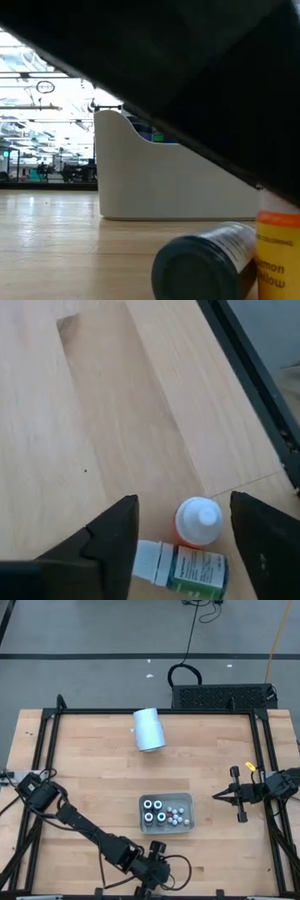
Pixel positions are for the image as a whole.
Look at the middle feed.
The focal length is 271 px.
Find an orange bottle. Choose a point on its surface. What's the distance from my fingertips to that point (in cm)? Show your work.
Where the fingertips would meet: pixel (183, 500), depth ≈ 11.0 cm
Orange bottle: pixel (198, 521), depth ≈ 9.1 cm
Forward = object depth − fingertip depth = 9.1 − 11.0 = -1.9 cm
Right of the fingertips ≈ 0.4 cm
Down from the fingertips ≈ 0.4 cm
Total distance = √(forward² + right² + down²) = √((-1.9)² + 0.4² + 0.4²) = 2.0 cm
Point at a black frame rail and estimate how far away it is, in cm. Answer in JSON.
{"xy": [256, 392], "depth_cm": 15.3}
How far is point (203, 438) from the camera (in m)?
0.143
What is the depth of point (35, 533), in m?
0.126
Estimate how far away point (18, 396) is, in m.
0.149
